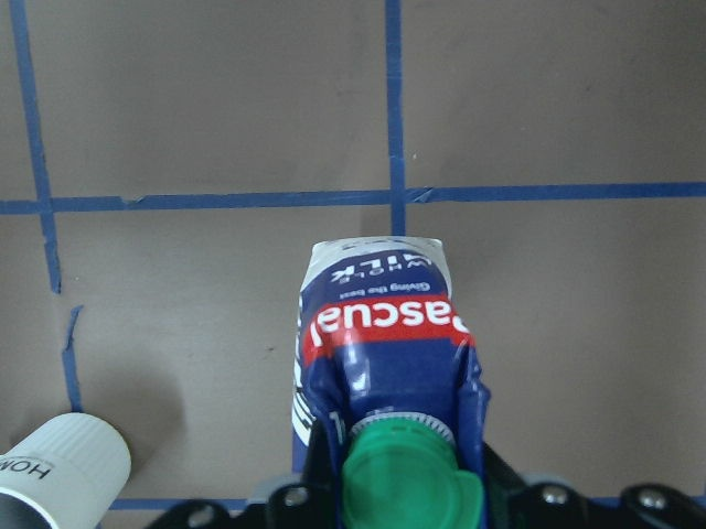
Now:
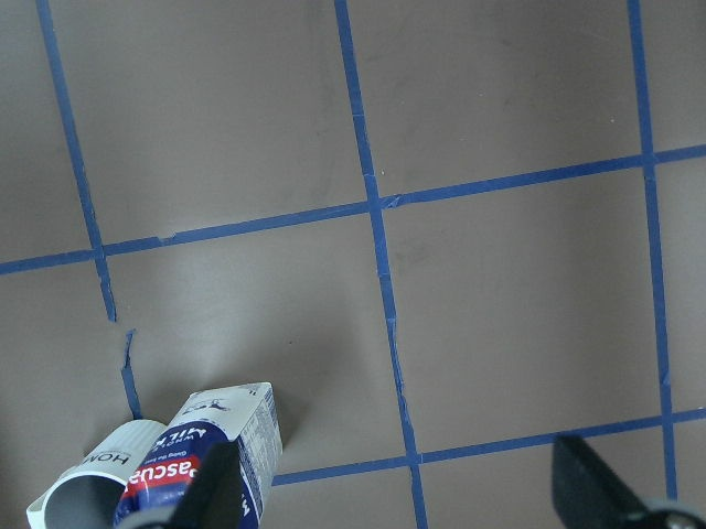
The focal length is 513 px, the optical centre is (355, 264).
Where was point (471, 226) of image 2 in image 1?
[515, 240]
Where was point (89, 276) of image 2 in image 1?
[32, 233]
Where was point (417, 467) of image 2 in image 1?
hidden
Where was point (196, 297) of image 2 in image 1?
[162, 278]
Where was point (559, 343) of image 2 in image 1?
[597, 395]
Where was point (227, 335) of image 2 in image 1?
[195, 329]
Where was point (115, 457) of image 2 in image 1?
[33, 468]
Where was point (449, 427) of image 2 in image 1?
hidden
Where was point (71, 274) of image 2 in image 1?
[9, 229]
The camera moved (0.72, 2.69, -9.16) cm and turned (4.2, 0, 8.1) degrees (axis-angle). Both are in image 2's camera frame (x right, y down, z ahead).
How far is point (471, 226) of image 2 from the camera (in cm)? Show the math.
Match in image 1: (515, 240)
Lens distortion: small
Without the rotation = (515, 240) rotated by (-4.2, 0, -8.1) degrees = (512, 255)
Parallax in x = 512 - 471 = 41 px
Pixels from centre = 512 - 355 = 157 px
Depth = (focal length * move right - pixels from centre * move ahead) / parallax = (513 * 0.72 - 157 * (-9.16)) / 41 = (369.36 - (-1438.12)) / 41 = 1807.48 / 41 = 44.1 cm
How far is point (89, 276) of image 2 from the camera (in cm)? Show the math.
Match in image 1: (32, 233)
Lens distortion: small
Without the rotation = (32, 233) rotated by (-4.2, 0, -8.1) degrees = (33, 316)
Parallax in x = 33 - 89 = -56 px
Pixels from centre = 33 - 355 = -322 px
Depth = (focal length * move right - pixels from centre * move ahead) / parallax = (513 * 0.72 - (-322) * (-9.16)) / (-56) = (369.36 - 2949.52) / (-56) = -2580.16 / (-56) = 46.1 cm
